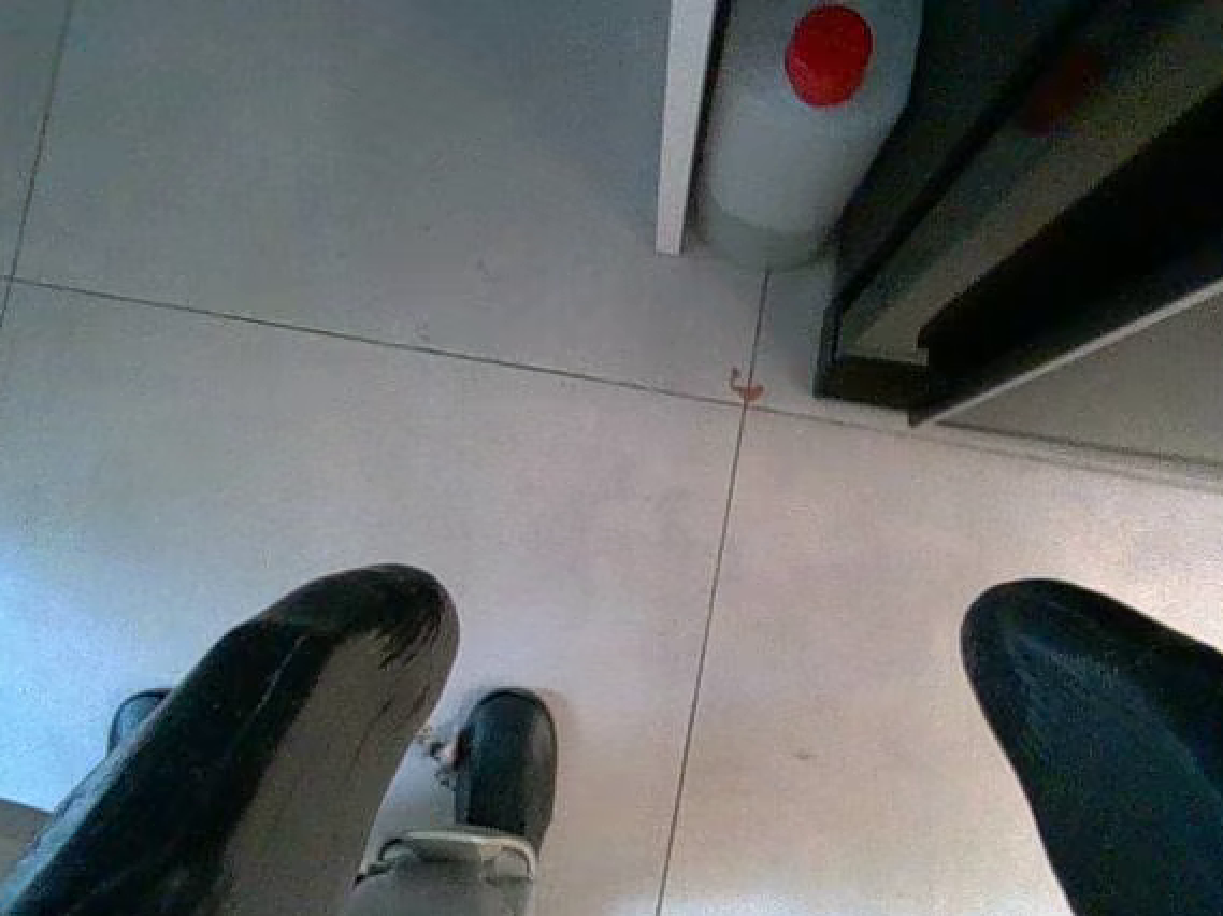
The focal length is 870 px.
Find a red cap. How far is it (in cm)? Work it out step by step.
Pixel: (835, 41)
Edges: (789, 44), (865, 67)
Apparent size = √((865 − 789)² + (67 − 44)²) = 79 px
Actual size ≈ 4.4 cm
Distance from the camera = focal length × actual size ÷ apparent size = 870 × 4.4 ÷ 79 = 48.5 cm
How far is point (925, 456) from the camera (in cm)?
69.9
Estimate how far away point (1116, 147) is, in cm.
30.6
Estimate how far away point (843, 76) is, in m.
0.468
